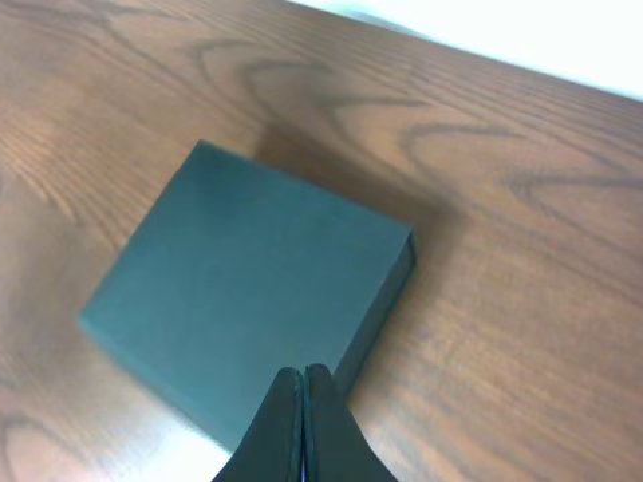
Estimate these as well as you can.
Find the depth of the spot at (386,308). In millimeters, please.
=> ~347 millimeters.
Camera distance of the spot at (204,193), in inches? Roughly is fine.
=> ~14 inches.
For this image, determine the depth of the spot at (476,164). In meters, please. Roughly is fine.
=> ~0.39 meters.
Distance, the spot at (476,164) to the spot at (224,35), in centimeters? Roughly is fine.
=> ~33 centimeters.
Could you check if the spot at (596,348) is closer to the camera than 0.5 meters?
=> Yep.
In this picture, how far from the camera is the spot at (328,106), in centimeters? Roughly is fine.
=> ~45 centimeters.
